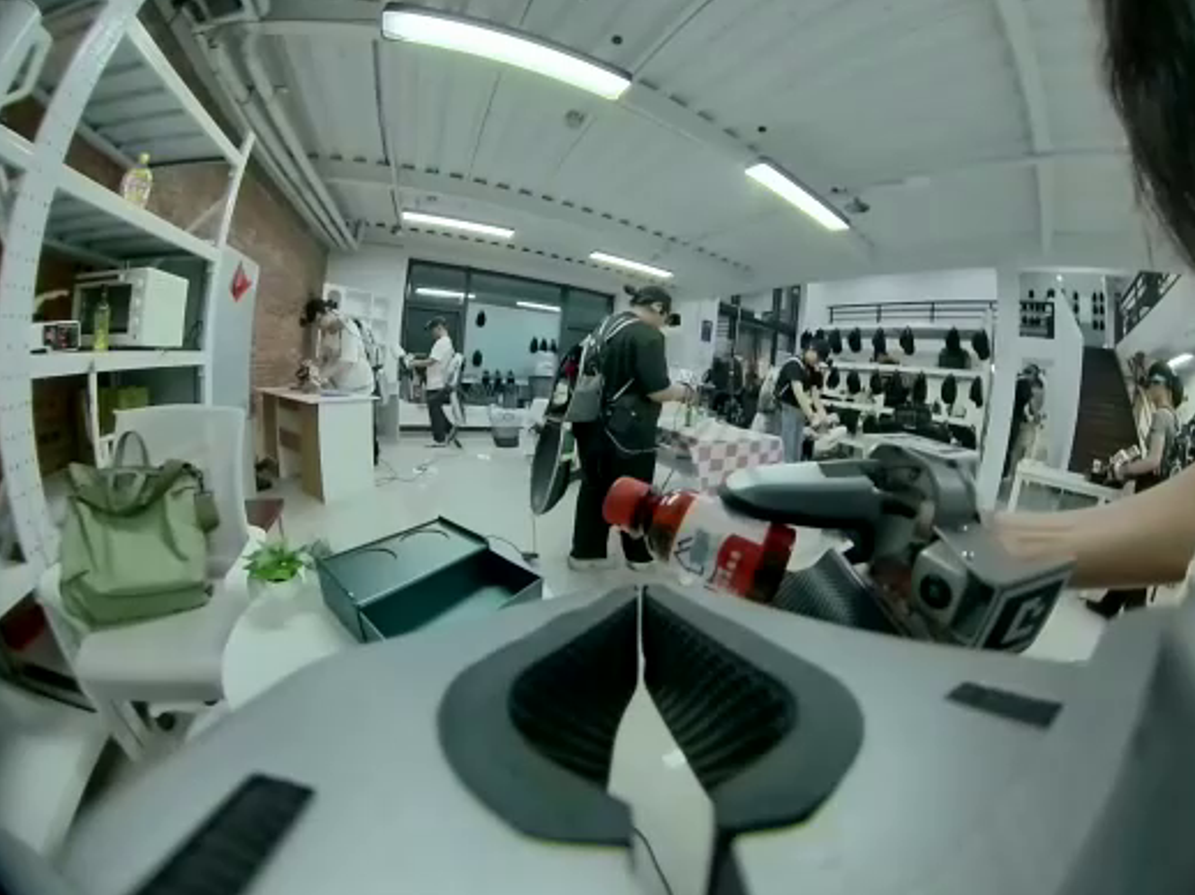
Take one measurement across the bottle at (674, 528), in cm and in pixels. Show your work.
Actual span ≈ 9.9 cm
Endpoints: (604, 501), (785, 571)
Span in pixels = √((785 - 604)² + (571 - 501)²) = 194 px
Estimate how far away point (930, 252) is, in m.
2.95
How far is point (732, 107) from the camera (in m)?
1.75
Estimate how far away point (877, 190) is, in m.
2.24
